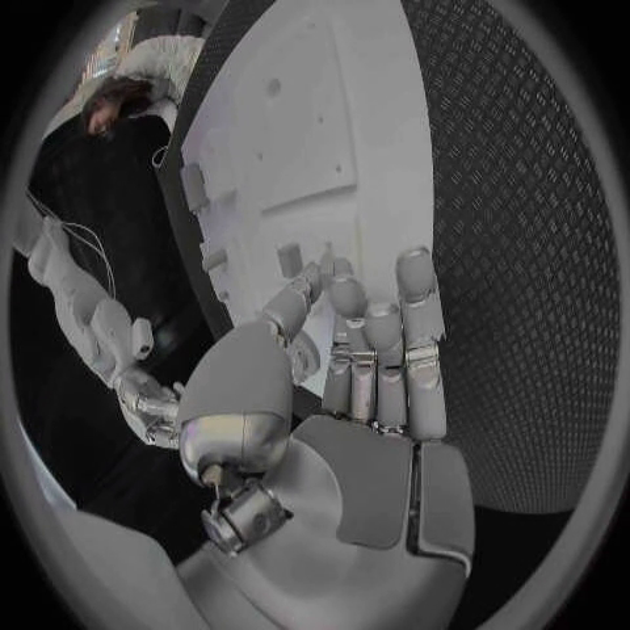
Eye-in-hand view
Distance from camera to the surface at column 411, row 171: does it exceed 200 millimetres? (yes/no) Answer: No.
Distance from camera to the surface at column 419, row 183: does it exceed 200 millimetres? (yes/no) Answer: No.
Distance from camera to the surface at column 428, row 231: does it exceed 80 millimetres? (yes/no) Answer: Yes.
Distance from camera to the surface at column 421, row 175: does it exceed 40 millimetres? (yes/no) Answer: Yes.
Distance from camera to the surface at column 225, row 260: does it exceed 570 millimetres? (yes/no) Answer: No.
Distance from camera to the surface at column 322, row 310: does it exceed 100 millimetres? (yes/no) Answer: Yes.
